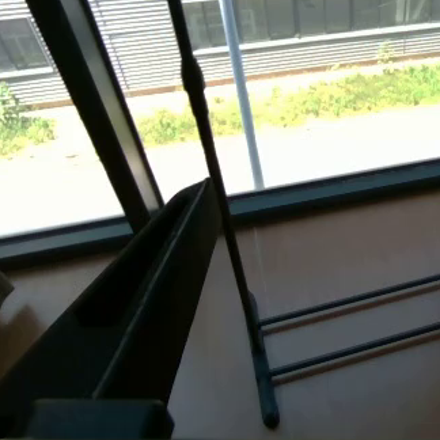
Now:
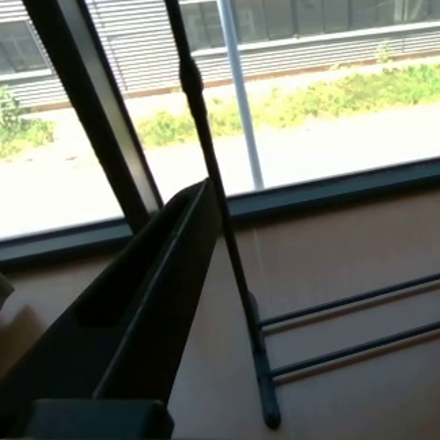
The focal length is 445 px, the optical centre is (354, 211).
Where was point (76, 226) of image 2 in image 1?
[76, 224]
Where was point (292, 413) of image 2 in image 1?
[291, 413]
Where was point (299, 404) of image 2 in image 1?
[298, 404]
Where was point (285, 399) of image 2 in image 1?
[284, 399]
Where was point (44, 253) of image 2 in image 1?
[43, 251]
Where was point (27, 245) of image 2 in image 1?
[27, 242]
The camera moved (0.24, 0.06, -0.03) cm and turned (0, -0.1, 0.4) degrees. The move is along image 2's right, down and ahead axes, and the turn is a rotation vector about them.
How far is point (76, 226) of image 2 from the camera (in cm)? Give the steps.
Match in image 1: (76, 224)
Lens distortion: small
Corrected for the turn = (76, 224) rotated by (0, 0.1, -0.4) degrees = (77, 226)
Disparity in x = 77 - 76 = 1 px, too small to triangulate
Depth by eye ≈ 142.2 cm
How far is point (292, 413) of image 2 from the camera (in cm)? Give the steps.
Match in image 1: (291, 413)
Lens distortion: small
Corrected for the turn = (291, 413) rotated by (0, 0.1, -0.4) degrees = (293, 413)
Disparity in x = 293 - 292 = 1 px, too small to triangulate
Depth by eye ≈ 99.3 cm
